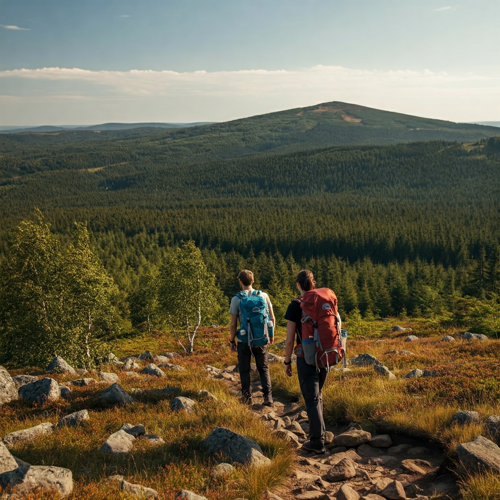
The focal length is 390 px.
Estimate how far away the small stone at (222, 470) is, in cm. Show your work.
Edges: (211, 474), (233, 467)
True span ≈ 33.4 cm
Span in the image = √((233 - 211)² + (474 - 467)²) = 23 px
Distance = focal length · true span / span in the image = 390 · 33.4 / 23 = 566.3 cm
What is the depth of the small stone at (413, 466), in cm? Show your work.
Edges: (405, 459), (422, 474)
True span ≈ 36.8 cm
Span in the image = √((422 - 405)² + (474 - 459)²) = 23 px
Distance = focal length · true span / span in the image = 390 · 36.8 / 23 = 624.0 cm
